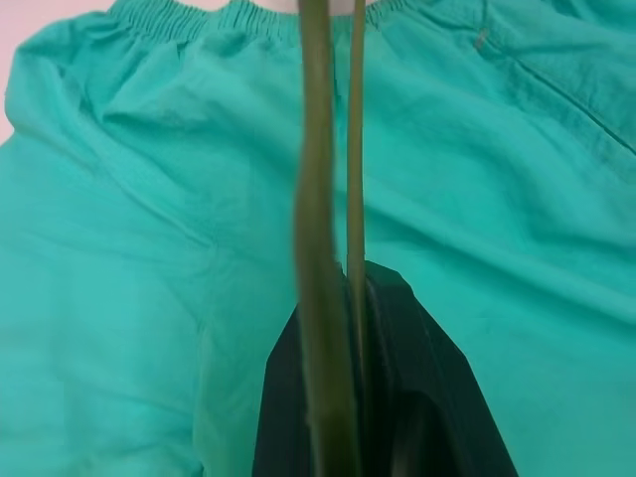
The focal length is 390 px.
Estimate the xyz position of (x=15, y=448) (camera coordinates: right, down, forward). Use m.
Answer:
(-0.119, 0.082, 0.152)

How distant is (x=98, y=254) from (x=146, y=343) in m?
0.05

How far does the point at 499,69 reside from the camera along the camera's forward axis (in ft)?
0.61

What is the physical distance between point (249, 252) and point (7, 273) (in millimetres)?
128

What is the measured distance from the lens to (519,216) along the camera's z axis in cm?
16.2

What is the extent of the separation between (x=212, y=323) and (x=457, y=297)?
102 millimetres

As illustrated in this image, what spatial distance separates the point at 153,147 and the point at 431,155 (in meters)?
0.14

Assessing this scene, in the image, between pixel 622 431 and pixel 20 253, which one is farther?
pixel 20 253

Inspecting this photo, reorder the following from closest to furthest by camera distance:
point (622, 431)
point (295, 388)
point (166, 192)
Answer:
point (295, 388), point (622, 431), point (166, 192)

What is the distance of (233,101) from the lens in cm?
18.2

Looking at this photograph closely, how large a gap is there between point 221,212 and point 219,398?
0.08 meters

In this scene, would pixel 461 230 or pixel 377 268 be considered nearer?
pixel 377 268

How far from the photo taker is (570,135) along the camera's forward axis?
16.7cm

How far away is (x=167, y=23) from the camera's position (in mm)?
230

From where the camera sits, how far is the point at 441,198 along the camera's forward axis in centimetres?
17.4

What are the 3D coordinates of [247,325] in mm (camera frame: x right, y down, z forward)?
(-29, 35, 163)

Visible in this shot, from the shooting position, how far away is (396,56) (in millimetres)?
199

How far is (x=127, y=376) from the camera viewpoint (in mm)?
164

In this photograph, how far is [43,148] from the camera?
21.9 cm

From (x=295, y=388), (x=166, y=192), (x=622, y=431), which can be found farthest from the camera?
(x=166, y=192)

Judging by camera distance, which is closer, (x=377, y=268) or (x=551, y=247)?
(x=377, y=268)

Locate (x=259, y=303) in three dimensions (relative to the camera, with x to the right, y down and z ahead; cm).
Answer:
(-2.5, 2.7, 16.7)

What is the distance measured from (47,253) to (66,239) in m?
0.01
